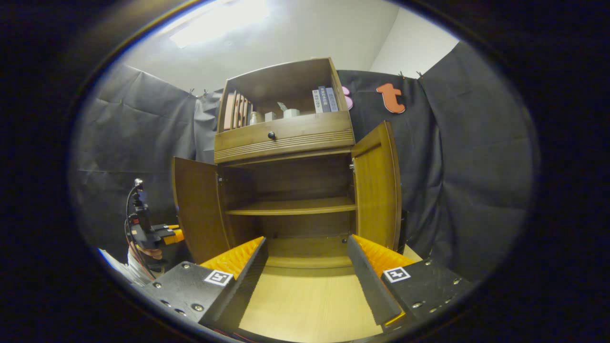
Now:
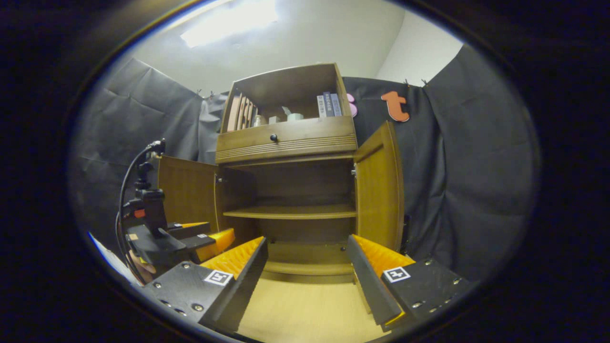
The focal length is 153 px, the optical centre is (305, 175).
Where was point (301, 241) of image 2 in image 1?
[303, 234]
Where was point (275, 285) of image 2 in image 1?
[277, 279]
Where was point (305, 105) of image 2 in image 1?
[300, 98]
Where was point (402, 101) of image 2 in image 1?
[397, 93]
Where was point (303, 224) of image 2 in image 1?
[304, 218]
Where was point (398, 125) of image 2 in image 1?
[394, 117]
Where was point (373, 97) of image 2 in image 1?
[368, 89]
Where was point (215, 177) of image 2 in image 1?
[217, 177]
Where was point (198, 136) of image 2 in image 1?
[195, 135]
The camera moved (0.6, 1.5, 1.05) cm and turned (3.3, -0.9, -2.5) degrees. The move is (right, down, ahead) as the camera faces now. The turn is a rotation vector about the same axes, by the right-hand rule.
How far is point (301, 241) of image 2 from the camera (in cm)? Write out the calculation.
In image 1: (303, 234)
Lens distortion: too large to triangulate
Estimated depth ≈ 85.7 cm
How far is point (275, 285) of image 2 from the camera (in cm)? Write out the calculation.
In image 1: (277, 279)
Lens distortion: too large to triangulate
Estimated depth ≈ 47.0 cm
